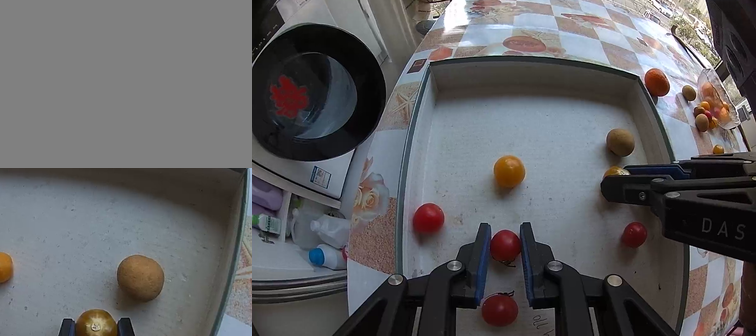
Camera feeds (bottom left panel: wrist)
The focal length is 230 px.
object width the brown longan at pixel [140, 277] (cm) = 2.5
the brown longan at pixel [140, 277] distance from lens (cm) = 11.2
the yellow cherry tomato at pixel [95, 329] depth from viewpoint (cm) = 11.6
